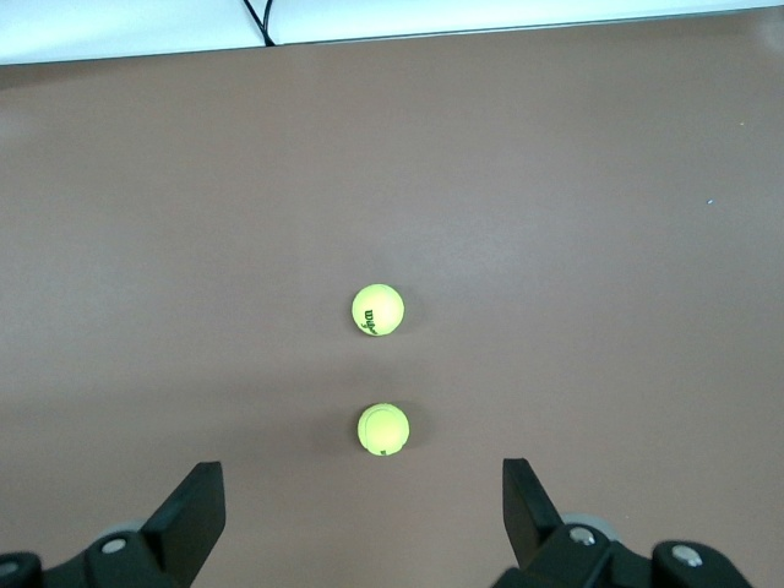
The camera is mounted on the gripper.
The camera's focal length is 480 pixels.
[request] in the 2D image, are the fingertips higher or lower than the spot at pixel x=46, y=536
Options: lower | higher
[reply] higher
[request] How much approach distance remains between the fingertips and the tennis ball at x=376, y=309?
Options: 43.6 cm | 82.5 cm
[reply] 43.6 cm
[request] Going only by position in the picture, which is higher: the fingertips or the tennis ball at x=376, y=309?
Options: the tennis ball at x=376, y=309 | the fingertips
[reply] the tennis ball at x=376, y=309
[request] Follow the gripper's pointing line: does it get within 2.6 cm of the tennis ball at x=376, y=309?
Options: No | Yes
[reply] Yes
